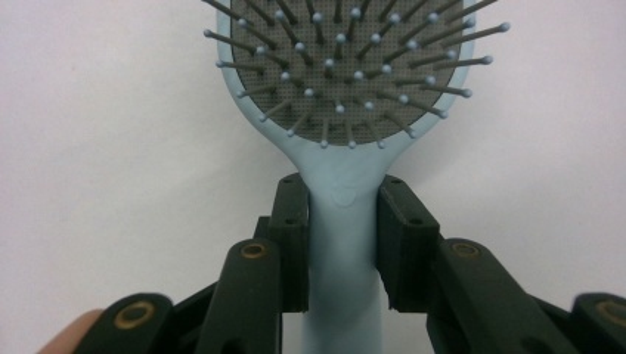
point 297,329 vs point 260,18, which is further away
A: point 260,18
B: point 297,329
B
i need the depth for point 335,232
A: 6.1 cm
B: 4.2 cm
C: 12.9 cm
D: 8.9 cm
D
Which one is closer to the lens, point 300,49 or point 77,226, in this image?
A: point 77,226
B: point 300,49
B
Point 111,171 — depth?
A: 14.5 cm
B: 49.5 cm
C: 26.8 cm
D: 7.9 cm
A
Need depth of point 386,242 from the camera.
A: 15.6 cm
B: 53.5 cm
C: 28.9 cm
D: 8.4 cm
D
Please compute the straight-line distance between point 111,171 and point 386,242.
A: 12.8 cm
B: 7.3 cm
A
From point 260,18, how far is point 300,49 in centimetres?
1.5 cm
